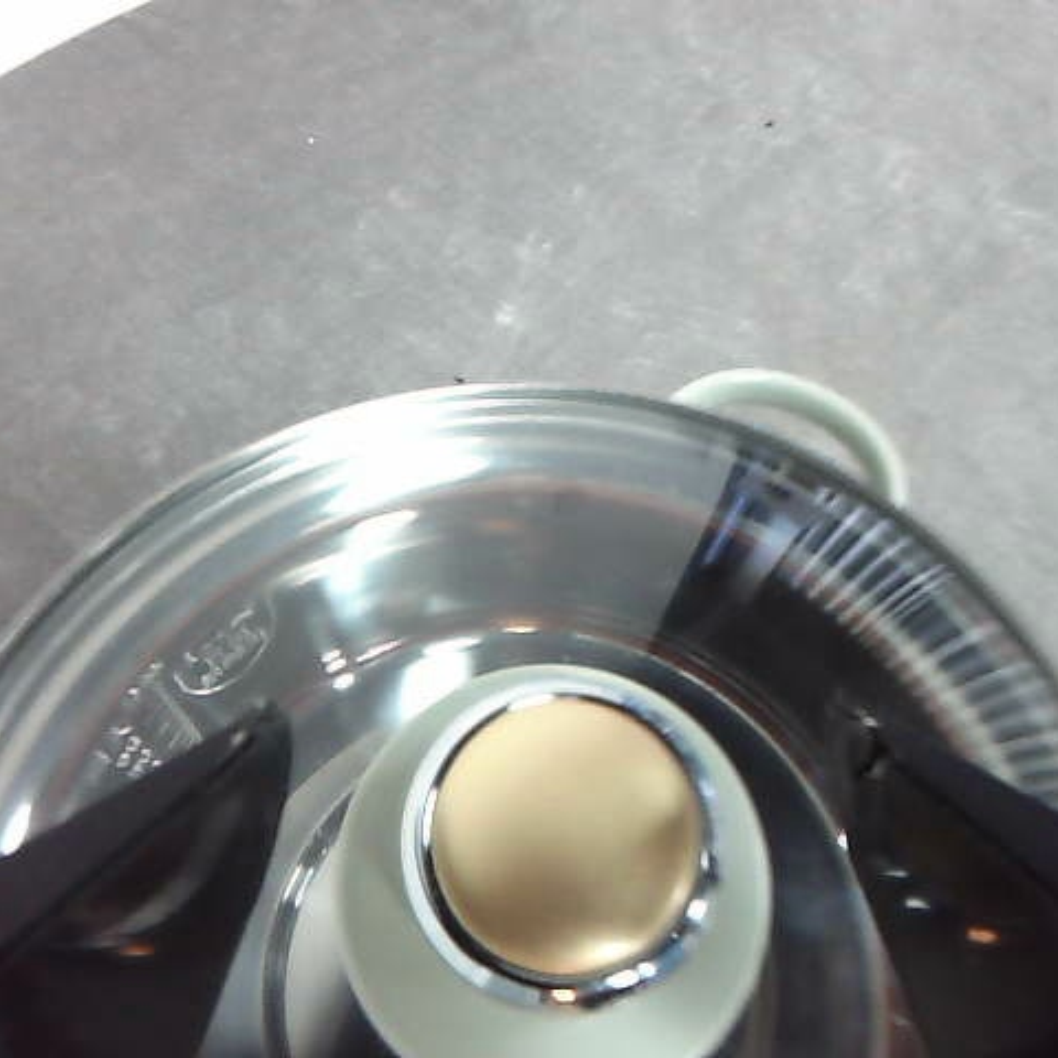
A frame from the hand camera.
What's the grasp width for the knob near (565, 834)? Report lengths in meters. 0.037
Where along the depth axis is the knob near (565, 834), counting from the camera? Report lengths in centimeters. 13.9
